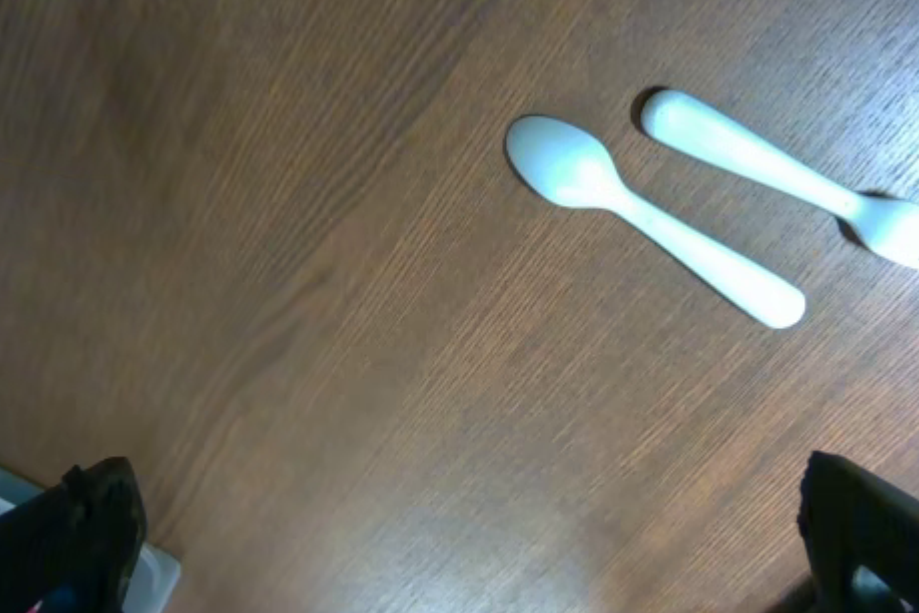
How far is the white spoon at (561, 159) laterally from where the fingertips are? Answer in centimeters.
right: 4 cm

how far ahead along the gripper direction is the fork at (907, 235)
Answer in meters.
around 0.19 m

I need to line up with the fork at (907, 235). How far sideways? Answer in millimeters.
right: 194 mm

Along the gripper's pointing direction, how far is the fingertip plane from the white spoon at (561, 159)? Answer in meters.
around 0.20 m

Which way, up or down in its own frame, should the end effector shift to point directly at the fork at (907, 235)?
down

